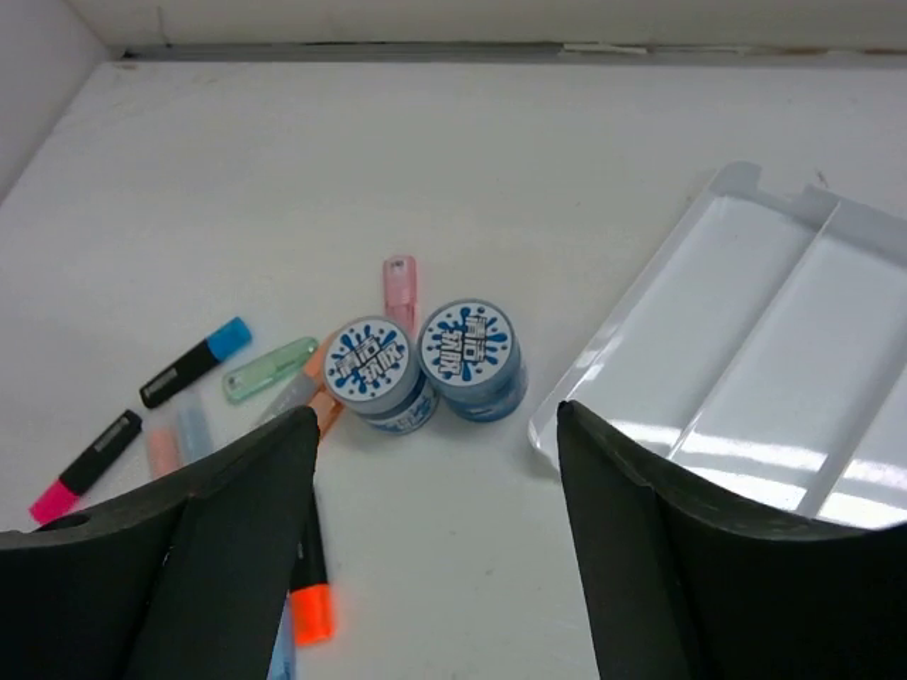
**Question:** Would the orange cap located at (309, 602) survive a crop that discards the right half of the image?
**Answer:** Yes.

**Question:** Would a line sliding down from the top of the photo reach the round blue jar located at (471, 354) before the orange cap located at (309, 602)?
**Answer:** Yes.

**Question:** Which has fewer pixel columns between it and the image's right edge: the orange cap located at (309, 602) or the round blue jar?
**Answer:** The round blue jar.

